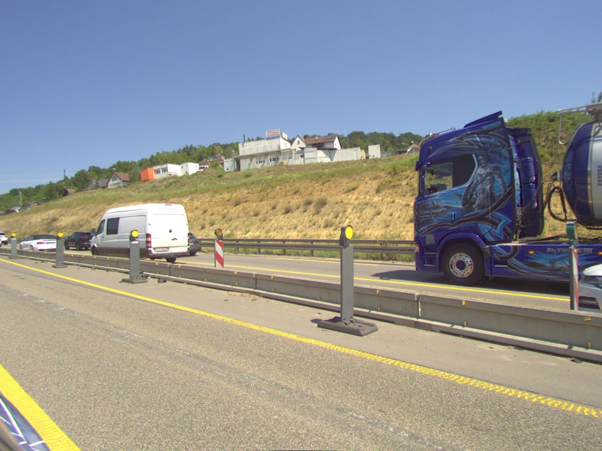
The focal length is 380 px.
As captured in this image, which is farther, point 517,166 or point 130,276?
point 130,276

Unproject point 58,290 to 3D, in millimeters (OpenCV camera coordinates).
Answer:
(-6228, 1615, 9675)

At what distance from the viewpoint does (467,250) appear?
30.0 ft

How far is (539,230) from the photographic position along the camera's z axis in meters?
8.01

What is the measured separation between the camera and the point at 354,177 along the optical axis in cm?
2939

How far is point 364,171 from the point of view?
97.3 ft

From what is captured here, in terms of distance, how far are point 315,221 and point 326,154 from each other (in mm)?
47073

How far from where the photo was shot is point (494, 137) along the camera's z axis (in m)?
8.71

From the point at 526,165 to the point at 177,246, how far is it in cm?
1250

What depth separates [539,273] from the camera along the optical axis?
801cm

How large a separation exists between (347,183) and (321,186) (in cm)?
269

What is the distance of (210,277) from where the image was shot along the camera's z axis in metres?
9.68

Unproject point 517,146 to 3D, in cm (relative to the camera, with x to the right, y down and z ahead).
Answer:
(481, -171, 830)

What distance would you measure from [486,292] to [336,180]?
22982 millimetres

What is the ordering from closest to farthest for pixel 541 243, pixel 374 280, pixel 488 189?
pixel 541 243
pixel 488 189
pixel 374 280

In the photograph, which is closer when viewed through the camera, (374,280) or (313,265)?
(374,280)

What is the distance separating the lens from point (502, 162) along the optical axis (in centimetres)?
851

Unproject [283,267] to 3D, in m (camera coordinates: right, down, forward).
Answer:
(-0.67, 1.58, 14.39)

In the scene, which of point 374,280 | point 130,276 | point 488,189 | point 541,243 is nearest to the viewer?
point 541,243

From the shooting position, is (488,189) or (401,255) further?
(401,255)

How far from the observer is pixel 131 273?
41.9ft

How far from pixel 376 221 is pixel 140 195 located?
52115 mm

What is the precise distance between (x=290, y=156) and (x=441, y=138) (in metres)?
64.3
